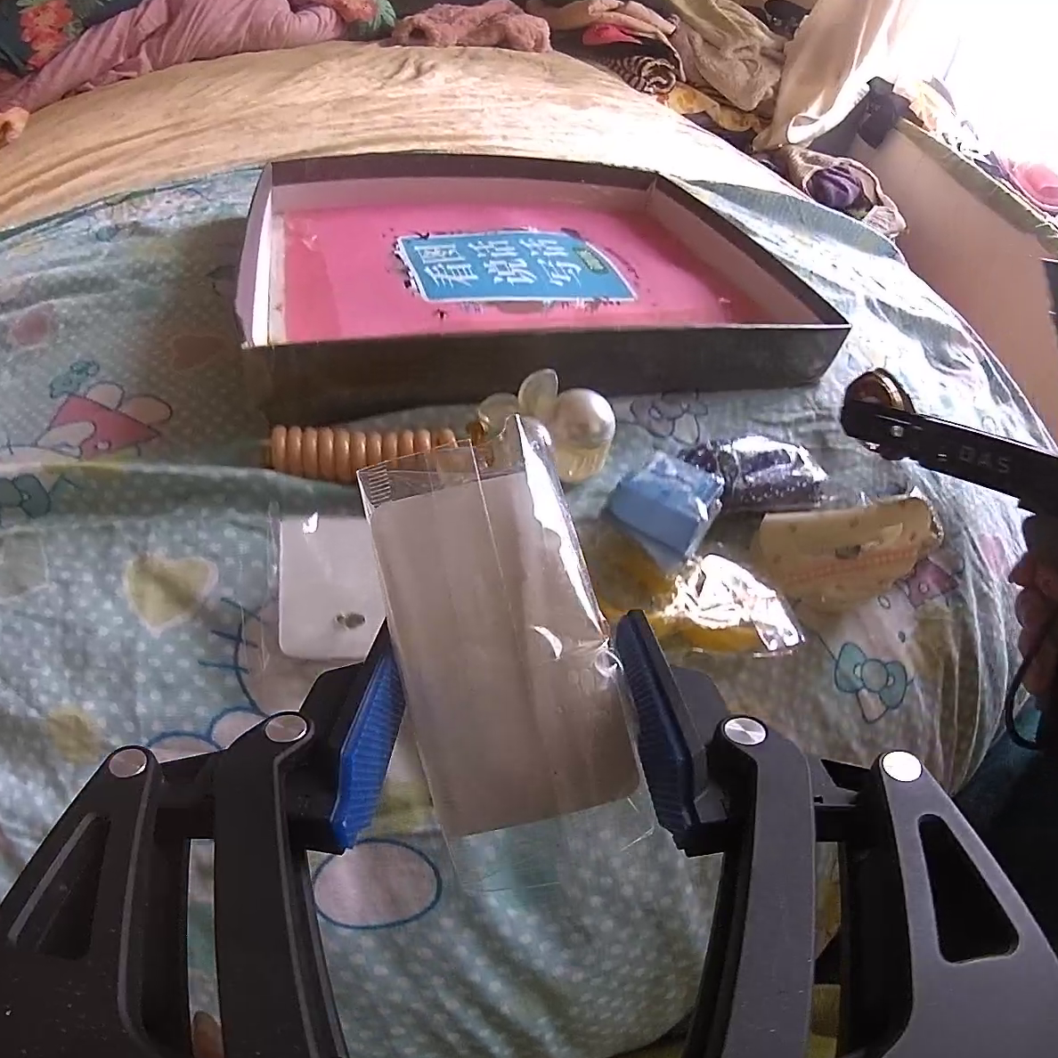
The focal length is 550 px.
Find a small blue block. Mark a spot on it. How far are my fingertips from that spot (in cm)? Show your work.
Where the fingertips would meet: at (510, 637), depth ~ 13.1 cm
Small blue block: at (665, 495), depth ~ 16.6 cm
Forward = object depth - fingertip depth = 16.6 - 13.1 = 3.5 cm
Right of the fingertips ~ 4.8 cm
Down from the fingertips ~ -3.4 cm
Distance = sqrt(forward**2 + right**2 + down**2) = sqrt(3.5**2 + 4.8**2 + (-3.4)**2) = 6.8 cm
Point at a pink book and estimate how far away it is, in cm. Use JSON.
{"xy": [514, 281], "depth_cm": 27.5}
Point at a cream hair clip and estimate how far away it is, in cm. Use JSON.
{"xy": [843, 549], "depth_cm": 17.9}
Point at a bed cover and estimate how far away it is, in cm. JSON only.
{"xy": [69, 549], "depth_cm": 13.9}
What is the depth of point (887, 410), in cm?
19.9
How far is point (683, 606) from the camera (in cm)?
16.6
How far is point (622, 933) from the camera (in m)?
0.116
